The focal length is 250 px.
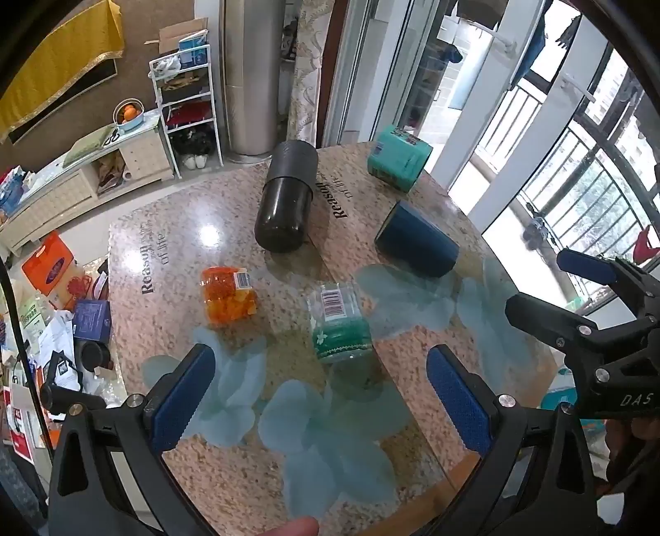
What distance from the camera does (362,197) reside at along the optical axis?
42.8cm

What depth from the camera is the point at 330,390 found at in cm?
27.5

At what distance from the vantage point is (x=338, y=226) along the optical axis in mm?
389

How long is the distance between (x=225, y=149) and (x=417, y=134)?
1.432 metres

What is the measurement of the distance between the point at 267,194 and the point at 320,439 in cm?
31.3

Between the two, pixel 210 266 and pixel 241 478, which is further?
pixel 210 266

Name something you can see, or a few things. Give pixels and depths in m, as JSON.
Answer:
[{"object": "tabletop", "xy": [255, 466], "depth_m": 0.219}]

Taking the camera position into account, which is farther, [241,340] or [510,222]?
[510,222]

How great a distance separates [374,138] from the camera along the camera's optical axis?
1.146 metres

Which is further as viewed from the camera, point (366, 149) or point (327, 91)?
point (327, 91)

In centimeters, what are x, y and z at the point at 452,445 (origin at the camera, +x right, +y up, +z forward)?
(17.2, -23.0, 25.0)

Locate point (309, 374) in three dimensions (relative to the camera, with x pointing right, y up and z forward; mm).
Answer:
(-18, -117, 281)

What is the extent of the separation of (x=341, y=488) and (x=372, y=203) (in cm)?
43.1

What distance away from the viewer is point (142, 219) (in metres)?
0.348

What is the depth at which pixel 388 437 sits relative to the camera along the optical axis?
0.254 metres

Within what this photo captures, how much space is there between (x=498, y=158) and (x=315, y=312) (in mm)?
2626

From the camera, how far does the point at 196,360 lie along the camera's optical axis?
0.092m

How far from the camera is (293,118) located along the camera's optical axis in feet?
4.331
